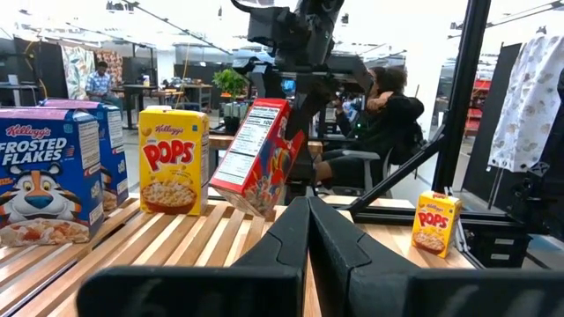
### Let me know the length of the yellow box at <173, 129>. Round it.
12 cm

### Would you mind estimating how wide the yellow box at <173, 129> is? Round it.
8 cm

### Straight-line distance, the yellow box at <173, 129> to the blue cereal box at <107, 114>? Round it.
8 cm

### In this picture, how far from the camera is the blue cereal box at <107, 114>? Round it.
32 cm

